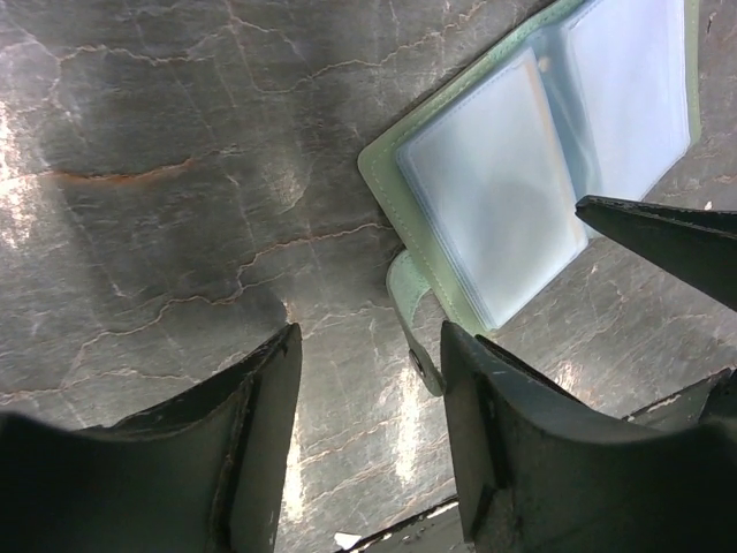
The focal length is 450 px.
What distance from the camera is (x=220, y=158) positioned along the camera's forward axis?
4.86 inches

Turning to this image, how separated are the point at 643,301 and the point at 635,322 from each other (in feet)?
0.045

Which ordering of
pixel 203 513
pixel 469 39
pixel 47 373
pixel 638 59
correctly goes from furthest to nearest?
1. pixel 638 59
2. pixel 469 39
3. pixel 47 373
4. pixel 203 513

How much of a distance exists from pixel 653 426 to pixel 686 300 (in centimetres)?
11.4

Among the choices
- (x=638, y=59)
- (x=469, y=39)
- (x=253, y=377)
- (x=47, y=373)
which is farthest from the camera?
(x=638, y=59)

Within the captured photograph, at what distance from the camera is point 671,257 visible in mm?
154

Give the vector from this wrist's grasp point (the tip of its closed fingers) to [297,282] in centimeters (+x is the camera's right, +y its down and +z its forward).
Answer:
(-2.4, -1.8, 0.0)

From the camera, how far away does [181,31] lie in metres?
0.108

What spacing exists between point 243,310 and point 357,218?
4.8 centimetres

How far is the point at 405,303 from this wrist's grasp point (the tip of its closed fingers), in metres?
0.031

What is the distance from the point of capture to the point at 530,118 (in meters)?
0.163

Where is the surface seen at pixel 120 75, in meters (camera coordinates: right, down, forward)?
(-0.060, -0.048, 0.106)

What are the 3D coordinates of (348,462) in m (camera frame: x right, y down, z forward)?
(-0.012, 0.079, 0.193)

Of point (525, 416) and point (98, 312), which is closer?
point (525, 416)

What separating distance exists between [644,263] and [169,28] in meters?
0.253

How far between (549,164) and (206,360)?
14.4 cm

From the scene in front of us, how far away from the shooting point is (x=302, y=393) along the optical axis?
167 millimetres

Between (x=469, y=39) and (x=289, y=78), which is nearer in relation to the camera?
(x=289, y=78)

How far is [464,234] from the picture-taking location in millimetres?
173

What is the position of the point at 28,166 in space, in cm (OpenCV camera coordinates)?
(-8.1, -2.6, 10.4)

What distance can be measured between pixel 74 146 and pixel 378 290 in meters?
0.101

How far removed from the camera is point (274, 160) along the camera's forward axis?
0.131 m

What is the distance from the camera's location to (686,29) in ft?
0.612

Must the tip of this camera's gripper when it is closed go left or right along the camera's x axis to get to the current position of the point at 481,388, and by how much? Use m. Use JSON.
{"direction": "right", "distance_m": 0.024}

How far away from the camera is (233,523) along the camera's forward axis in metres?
0.072

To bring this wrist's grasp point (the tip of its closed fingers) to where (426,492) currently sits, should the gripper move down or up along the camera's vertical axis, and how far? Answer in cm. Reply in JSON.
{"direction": "down", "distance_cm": 9.1}
